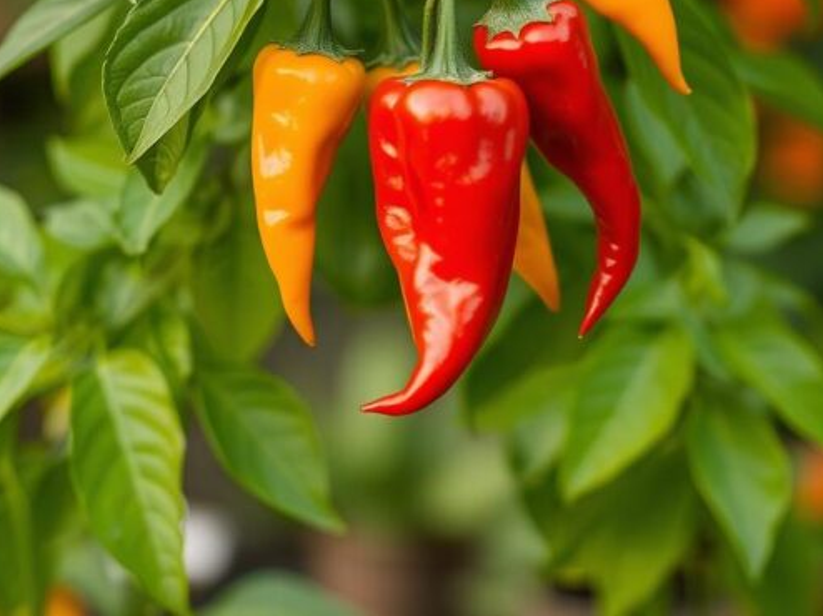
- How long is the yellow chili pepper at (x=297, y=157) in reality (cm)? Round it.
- 7 centimetres.
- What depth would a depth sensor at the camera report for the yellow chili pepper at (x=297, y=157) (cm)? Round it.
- 74 centimetres.
